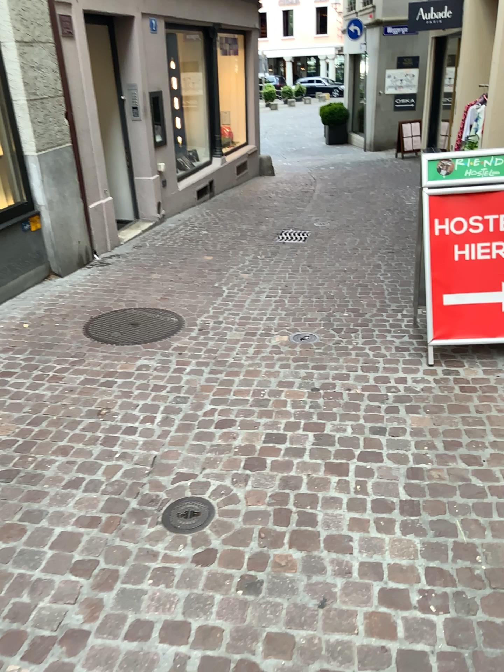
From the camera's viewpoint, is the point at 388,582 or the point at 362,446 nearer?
the point at 388,582

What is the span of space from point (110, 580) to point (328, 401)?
1472 millimetres

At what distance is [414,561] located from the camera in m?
1.89

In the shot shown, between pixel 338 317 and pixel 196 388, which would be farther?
pixel 338 317

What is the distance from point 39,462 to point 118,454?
353 mm

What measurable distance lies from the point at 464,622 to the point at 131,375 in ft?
7.46

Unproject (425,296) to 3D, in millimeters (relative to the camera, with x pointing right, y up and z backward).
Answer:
(1070, 197, -3422)

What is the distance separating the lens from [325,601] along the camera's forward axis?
1.77 meters

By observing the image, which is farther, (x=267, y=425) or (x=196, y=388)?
(x=196, y=388)

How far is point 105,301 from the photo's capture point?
4.64 m

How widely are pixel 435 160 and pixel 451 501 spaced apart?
2.19 metres

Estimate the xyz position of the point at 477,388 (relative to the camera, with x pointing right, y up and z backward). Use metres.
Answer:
(1.21, -0.32, -2.98)

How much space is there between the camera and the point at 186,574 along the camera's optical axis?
75.5 inches

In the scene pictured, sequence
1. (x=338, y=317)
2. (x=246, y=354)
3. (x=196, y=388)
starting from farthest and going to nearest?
(x=338, y=317) → (x=246, y=354) → (x=196, y=388)

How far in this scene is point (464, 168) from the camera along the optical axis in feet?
10.5

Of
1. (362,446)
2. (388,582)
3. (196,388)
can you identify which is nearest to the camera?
(388,582)

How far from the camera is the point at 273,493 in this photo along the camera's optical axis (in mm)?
2297

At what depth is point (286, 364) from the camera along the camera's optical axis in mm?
3455

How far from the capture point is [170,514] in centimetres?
222

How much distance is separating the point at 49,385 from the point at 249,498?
5.16 ft

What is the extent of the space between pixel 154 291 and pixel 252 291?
2.79 ft

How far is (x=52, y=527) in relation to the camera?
2164 mm

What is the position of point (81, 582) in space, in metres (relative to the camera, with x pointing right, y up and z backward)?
(-0.58, -0.87, -1.91)
